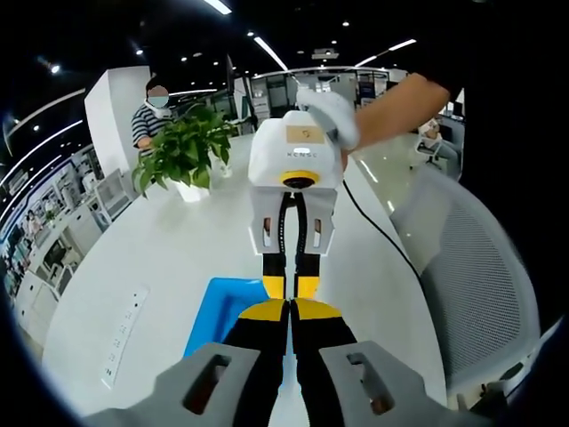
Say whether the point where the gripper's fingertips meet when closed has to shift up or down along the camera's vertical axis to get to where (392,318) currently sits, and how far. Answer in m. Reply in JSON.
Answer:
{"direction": "down", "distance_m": 0.106}

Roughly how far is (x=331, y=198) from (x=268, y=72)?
6562 millimetres

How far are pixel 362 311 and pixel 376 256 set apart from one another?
0.125 m

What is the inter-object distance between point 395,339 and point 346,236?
0.245 metres

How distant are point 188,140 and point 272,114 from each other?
20.559 ft

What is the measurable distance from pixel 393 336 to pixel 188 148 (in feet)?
2.115

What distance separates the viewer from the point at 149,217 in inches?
24.31

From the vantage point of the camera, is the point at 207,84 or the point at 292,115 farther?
the point at 207,84

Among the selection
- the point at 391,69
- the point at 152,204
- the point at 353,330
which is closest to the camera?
the point at 353,330

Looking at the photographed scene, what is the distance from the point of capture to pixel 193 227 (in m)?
0.513

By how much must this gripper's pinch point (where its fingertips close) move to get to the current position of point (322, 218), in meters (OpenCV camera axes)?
(0.029, -0.054, 0.062)

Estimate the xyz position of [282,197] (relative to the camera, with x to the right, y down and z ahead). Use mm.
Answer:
(-6, -15, 177)

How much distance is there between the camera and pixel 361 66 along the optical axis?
4.260 m

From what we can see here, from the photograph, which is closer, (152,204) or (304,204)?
(304,204)

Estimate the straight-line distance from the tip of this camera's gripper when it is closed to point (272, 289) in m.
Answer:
0.058

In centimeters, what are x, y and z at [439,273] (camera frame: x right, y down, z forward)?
(28.6, 11.3, 25.7)

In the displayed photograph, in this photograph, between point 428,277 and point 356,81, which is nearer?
point 428,277

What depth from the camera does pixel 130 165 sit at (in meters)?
1.966

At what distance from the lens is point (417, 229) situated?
1.164 feet

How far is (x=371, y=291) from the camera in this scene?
0.920ft

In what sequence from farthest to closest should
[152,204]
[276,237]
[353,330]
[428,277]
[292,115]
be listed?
[152,204]
[428,277]
[353,330]
[276,237]
[292,115]

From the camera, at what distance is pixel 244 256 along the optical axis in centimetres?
39.4

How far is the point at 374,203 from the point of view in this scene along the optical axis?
0.483 m

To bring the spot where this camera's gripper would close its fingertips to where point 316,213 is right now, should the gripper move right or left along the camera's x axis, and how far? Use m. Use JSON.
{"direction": "right", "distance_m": 0.024}

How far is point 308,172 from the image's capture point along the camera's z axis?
0.120 metres

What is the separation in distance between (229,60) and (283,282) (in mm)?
1959

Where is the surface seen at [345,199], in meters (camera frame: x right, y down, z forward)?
(0.162, -0.041, 0.517)
